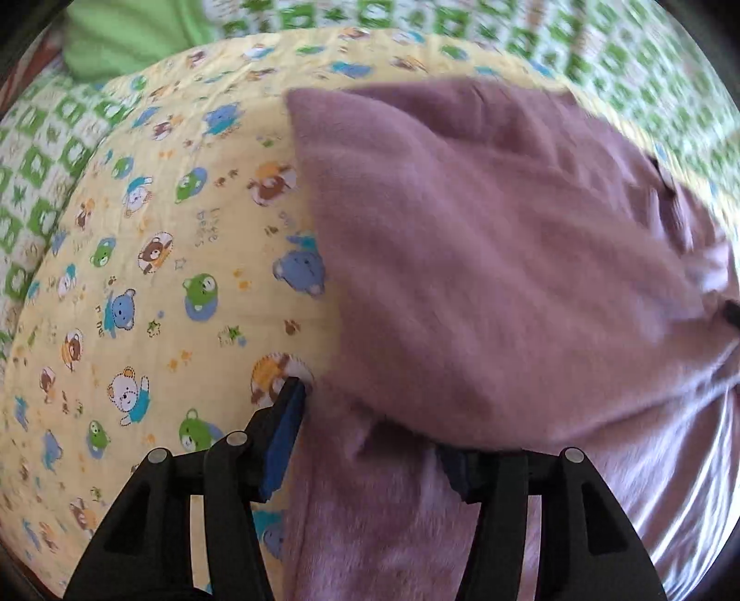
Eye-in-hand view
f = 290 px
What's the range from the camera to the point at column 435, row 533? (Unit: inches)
approximately 3.5 in
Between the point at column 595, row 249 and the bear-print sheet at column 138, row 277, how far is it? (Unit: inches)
approximately 10.6 in
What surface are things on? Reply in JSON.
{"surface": "yellow fabric with a cartoon bear print"}
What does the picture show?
A black two-fingered gripper is over a mauve garment or cloth that lies partly folded on yellow fabric printed with cartoon bears.
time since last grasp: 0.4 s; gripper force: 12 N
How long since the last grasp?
0.4 s
